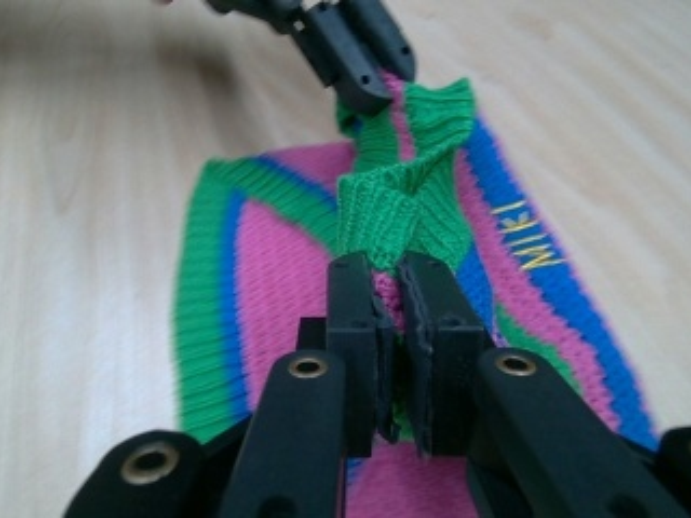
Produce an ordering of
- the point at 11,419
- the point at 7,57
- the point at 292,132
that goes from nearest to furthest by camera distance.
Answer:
1. the point at 11,419
2. the point at 292,132
3. the point at 7,57

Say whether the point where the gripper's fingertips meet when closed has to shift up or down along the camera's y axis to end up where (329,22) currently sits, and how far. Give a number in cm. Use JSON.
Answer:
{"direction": "up", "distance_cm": 8.7}

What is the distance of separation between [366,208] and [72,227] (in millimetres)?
146

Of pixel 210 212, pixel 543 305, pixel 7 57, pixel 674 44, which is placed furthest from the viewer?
pixel 674 44

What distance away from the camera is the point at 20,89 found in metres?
0.252

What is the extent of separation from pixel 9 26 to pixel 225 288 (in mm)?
254

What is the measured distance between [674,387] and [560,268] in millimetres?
57

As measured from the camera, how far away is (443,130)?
0.517 ft

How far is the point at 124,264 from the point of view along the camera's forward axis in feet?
0.610

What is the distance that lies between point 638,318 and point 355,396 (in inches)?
6.08

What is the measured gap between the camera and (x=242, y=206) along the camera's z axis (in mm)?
202

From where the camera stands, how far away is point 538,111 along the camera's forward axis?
25.8cm

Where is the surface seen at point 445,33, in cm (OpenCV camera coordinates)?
(6.5, -14.7, 30.4)

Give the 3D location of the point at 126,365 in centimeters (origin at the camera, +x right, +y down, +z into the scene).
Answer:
(-7.5, 3.7, 16.1)

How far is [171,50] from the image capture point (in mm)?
281

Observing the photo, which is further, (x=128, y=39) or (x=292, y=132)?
(x=128, y=39)

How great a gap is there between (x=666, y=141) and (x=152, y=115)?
0.270m

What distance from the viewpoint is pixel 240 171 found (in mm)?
215

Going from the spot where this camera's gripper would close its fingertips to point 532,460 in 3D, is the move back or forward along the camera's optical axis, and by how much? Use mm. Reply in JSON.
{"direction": "back", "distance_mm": 60}

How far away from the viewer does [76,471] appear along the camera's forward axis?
0.461 feet

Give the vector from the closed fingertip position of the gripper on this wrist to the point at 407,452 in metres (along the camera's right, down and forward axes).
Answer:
(0.009, 0.048, 0.020)

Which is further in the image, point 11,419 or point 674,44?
point 674,44

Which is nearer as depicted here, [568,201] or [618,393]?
[618,393]

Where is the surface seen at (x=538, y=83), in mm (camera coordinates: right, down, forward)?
(113, -103, 274)

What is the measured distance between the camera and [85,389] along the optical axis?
0.509 ft

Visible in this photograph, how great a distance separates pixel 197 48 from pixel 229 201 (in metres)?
0.135

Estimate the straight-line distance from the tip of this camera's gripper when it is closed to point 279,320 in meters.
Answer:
0.067
